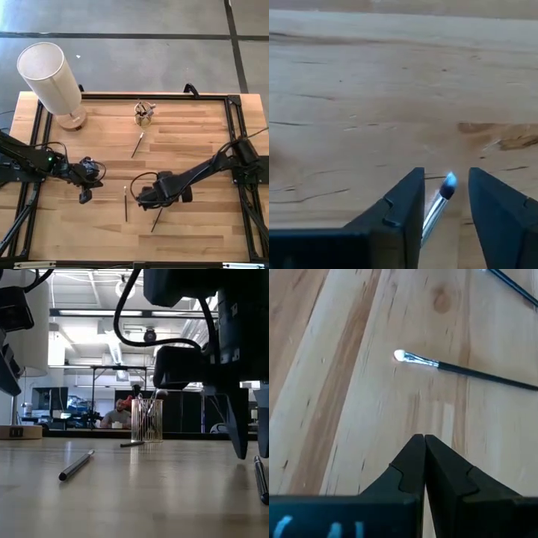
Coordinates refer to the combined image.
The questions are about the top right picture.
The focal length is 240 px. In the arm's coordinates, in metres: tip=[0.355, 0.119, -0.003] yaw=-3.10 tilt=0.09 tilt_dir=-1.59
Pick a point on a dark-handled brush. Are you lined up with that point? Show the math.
Dark-handled brush: pixel (438, 202)
Spot straight below the gripper: (449, 173)
Error right in the image ≈ -0.005 m
Error up in the image ≈ -0.014 m
Image right, in the arm's axes = (cos(yaw), sin(yaw)) = (cos(-3.10), sin(-3.10)) = (-0.999, -0.042)
Image up, in the arm's axes = (-sin(yaw), cos(yaw)) = (0.042, -0.999)
Move = error right × image right + error up × image up = -0.005 × (-0.999, -0.042) + (-0.014) × (0.042, -0.999) = (0.004, 0.014) m
New position = tip + move = (0.355, 0.119) + (0.004, 0.014) = (0.359, 0.133) m
Length of the move = √(0.004² + 0.014²) = 0.015 m
Lined up (within 0.02 m)? 0.015 < 0.02, so yes
